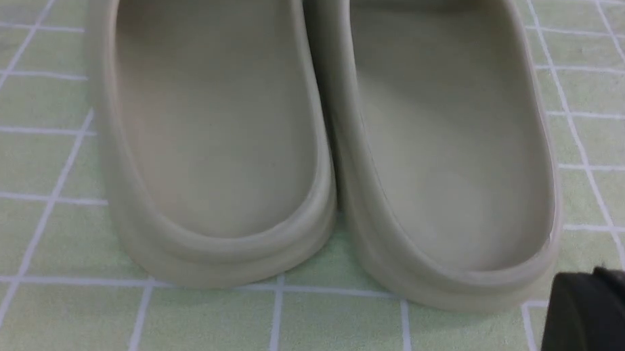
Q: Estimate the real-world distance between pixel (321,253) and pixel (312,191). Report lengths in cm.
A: About 3.0 cm, straight-line.
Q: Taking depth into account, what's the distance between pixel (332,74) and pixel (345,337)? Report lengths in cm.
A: Best guess: 11.1 cm.
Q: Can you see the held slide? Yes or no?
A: no
